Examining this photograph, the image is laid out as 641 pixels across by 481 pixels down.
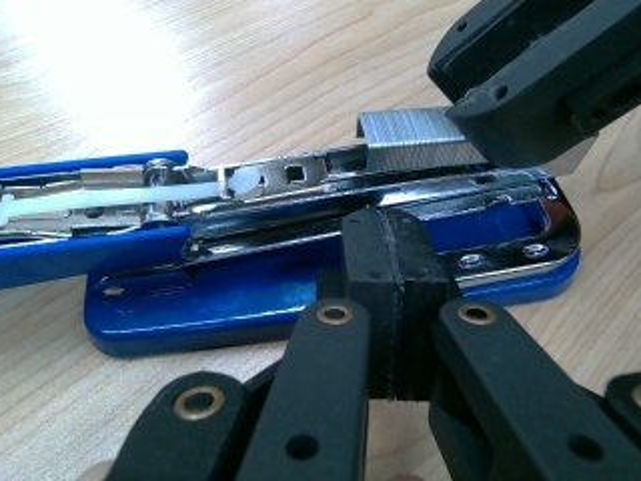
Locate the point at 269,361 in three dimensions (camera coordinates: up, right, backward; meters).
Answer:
(-0.030, -0.012, -0.107)

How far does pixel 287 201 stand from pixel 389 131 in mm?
27

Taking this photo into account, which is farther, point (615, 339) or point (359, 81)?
point (359, 81)

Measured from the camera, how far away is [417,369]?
0.06 meters

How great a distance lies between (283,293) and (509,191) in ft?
0.21

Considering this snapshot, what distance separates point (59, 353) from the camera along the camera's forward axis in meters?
0.11

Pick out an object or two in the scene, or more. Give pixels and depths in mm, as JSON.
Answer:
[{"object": "stapler", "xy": [241, 291], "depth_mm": 105}, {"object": "white pusher", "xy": [93, 201], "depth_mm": 94}, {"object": "strip", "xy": [405, 137], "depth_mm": 94}]

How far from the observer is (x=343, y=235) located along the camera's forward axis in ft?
0.26

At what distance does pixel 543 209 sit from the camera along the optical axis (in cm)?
11.4

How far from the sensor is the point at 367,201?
0.324 feet

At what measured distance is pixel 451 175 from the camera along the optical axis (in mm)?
105

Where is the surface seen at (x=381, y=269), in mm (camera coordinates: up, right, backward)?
(-4, 9, -63)

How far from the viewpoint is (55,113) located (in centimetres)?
15.8

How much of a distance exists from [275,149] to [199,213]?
60mm

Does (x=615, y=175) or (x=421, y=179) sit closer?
(x=421, y=179)

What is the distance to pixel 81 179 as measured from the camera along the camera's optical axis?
3.84 inches

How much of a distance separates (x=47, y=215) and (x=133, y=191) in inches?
0.69

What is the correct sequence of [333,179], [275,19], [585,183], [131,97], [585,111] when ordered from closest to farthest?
[585,111]
[333,179]
[585,183]
[131,97]
[275,19]
